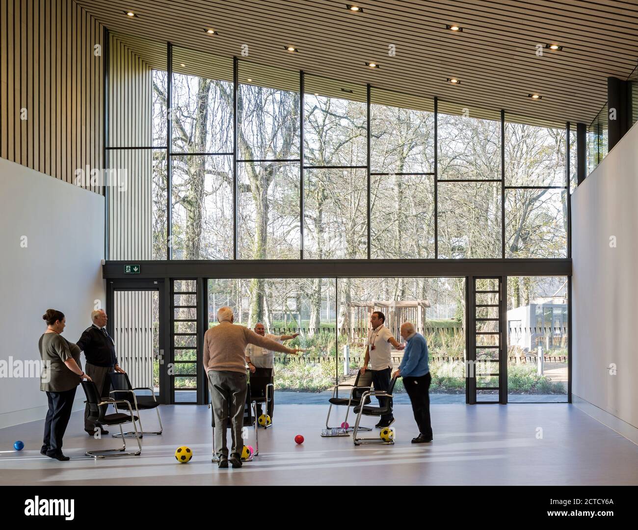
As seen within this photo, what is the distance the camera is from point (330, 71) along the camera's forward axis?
11711 millimetres

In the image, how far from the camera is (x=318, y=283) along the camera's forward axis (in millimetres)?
11719

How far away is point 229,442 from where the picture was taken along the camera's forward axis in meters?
7.55

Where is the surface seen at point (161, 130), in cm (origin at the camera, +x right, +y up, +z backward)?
(-288, 246, -1208)

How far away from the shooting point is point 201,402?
11508mm

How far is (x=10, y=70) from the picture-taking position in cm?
938

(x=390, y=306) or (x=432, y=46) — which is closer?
(x=432, y=46)

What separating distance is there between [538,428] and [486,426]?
682 millimetres

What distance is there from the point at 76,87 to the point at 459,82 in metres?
6.41

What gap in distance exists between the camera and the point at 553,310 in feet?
38.2

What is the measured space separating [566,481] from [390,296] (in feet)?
19.6

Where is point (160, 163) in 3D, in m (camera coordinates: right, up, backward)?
(-2.88, 1.85, -12.04)

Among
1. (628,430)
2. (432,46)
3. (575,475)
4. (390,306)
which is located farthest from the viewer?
(390,306)

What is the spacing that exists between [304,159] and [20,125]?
4633mm

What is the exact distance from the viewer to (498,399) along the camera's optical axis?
1144 cm

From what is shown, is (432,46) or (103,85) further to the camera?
(103,85)

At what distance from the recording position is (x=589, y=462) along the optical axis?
683 cm

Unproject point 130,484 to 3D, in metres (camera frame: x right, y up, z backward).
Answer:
(-1.67, -1.94, -5.86)

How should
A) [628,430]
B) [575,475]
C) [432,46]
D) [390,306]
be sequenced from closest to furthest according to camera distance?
[575,475], [628,430], [432,46], [390,306]

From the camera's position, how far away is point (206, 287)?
11867 mm

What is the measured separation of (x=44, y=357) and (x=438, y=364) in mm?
6795

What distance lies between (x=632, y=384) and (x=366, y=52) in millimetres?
6156

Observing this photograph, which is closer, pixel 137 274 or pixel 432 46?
pixel 432 46
